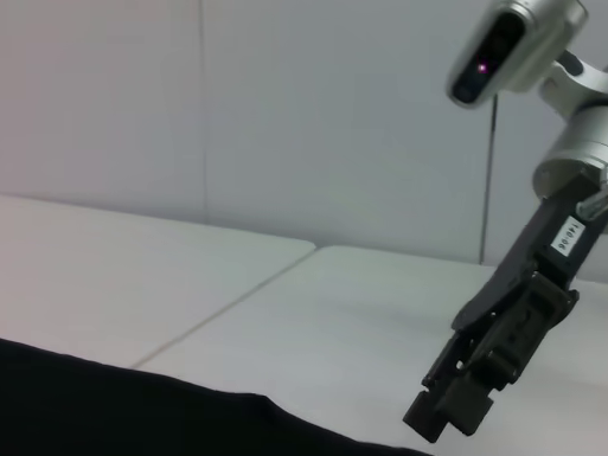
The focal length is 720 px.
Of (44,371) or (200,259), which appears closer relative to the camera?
(44,371)

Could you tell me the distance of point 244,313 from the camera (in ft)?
2.293

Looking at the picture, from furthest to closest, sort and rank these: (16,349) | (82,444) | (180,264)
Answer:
(180,264) → (16,349) → (82,444)

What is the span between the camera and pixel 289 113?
940 mm

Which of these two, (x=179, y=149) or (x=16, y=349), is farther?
(x=179, y=149)

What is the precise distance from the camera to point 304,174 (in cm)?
95.4

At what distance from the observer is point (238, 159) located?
98.3 centimetres

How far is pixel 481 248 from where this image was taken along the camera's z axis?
2.920 ft

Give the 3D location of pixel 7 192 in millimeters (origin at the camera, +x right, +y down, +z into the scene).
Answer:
(-454, -55, 1129)

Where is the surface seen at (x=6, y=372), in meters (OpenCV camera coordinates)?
(-0.226, 0.110, 0.563)

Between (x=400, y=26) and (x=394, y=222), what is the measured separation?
243 millimetres

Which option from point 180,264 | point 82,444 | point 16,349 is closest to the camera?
point 82,444

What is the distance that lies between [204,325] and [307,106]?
1.219 ft

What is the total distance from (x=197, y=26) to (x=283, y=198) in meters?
0.254

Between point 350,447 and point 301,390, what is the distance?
0.096m

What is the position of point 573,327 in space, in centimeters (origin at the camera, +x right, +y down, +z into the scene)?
(25.7, 9.5, 69.1)

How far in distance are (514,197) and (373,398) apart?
41.3cm

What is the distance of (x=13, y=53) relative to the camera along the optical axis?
1.062 metres

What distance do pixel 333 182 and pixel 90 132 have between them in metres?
0.373

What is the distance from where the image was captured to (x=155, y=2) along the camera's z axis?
0.966 meters

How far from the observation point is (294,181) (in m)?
0.961

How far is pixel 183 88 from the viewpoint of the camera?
0.985m
